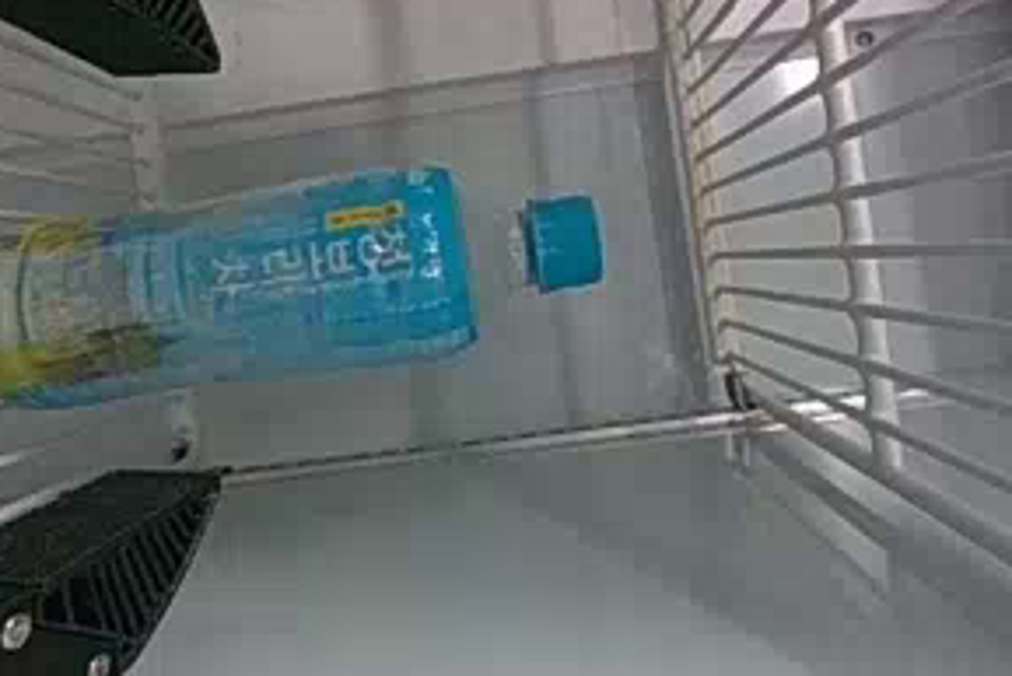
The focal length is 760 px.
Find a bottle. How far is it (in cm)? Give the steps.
Pixel: (302, 278)
Opposite edges: (203, 211), (225, 378)
Size in the image = sqrt((225 - 203)**2 + (378 - 211)**2) = 168 px
True size ~ 5.4 cm
Distance from the camera = focal length * true size / size in the image = 760 * 5.4 / 168 = 24.4 cm
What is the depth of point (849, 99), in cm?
22.0
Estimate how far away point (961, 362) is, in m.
0.399
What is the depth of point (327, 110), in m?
0.404
